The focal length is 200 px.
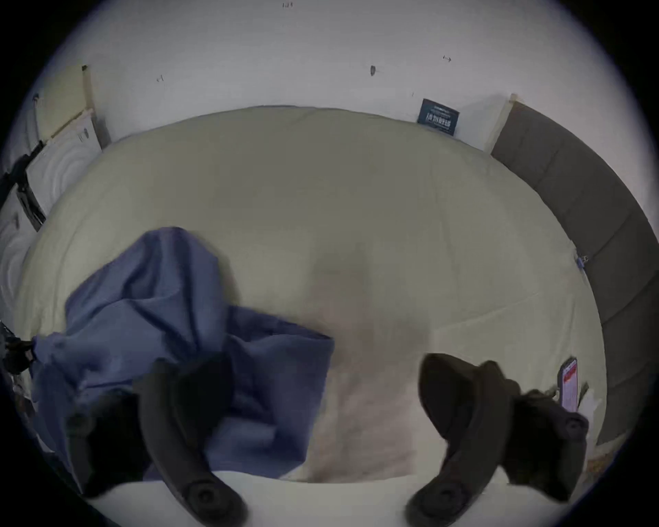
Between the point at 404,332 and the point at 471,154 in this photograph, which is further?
the point at 471,154

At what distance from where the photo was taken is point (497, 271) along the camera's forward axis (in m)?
0.184

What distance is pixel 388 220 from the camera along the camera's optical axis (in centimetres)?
20.8

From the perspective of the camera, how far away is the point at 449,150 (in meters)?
0.423

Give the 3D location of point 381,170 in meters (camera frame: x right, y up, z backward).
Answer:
(0.081, 0.147, -0.278)

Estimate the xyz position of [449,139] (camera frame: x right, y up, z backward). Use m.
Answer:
(0.440, 0.458, -0.533)

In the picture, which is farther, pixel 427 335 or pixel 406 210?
pixel 406 210

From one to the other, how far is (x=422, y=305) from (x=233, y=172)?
0.292m

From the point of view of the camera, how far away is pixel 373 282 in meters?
0.162

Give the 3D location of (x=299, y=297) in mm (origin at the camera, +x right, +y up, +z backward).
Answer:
(-23, -26, -148)

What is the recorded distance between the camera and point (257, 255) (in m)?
0.166

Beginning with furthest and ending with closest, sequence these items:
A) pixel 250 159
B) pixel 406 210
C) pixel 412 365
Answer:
pixel 250 159 > pixel 406 210 > pixel 412 365

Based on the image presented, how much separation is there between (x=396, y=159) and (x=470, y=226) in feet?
0.609

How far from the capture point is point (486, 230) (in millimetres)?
224

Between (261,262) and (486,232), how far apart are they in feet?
0.980

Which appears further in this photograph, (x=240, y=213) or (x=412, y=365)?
(x=240, y=213)

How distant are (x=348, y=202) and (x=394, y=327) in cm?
14.7

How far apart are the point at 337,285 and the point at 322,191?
129 millimetres

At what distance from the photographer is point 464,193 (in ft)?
0.907

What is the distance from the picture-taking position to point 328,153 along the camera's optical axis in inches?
11.64

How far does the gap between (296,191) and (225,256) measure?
114mm

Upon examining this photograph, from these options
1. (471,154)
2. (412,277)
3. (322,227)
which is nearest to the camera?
(412,277)

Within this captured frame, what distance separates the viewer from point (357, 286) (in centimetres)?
15.9
